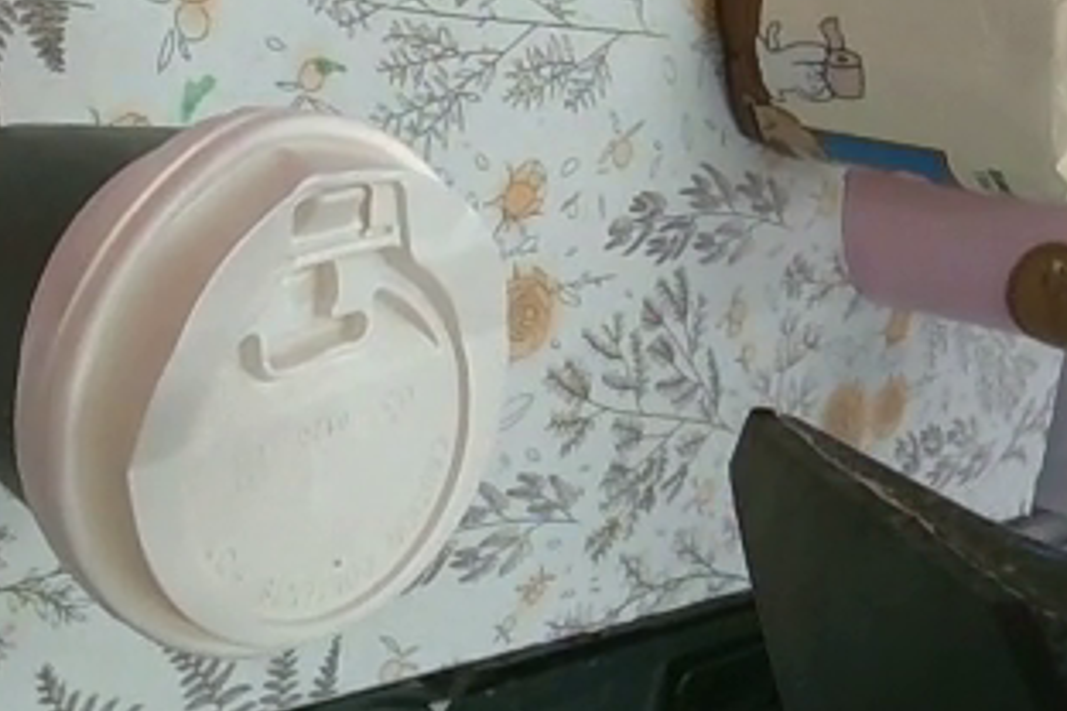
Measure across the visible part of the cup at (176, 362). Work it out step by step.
Real span ~ 7.8 cm
Edges: (27, 504), (405, 148)
Span in the image = sqrt((405 - 27)**2 + (504 - 148)**2) = 519 px
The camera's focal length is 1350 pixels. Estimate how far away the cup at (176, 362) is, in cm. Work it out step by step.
Distance = focal length * real span / span in the image = 1350 * 7.8 / 519 = 20.3 cm
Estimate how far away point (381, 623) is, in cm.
40.1
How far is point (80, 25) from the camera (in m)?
0.299
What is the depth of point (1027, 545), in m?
0.101
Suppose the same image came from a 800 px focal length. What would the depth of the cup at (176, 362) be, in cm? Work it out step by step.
Distance = focal length * real span / span in the image = 800 * 7.8 / 519 = 12.0 cm
